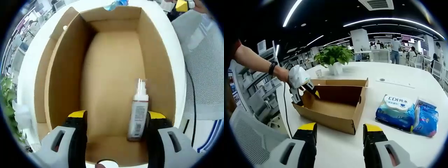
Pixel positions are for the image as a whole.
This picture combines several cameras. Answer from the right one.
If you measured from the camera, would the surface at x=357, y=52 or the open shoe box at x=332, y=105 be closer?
open shoe box at x=332, y=105
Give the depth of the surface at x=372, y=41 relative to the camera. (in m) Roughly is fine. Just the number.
4.66
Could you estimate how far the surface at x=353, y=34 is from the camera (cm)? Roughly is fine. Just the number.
433
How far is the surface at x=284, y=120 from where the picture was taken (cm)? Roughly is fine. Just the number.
31
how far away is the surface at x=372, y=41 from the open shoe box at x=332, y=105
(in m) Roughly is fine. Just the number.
6.50
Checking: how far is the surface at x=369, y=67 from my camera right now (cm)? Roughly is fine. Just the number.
78
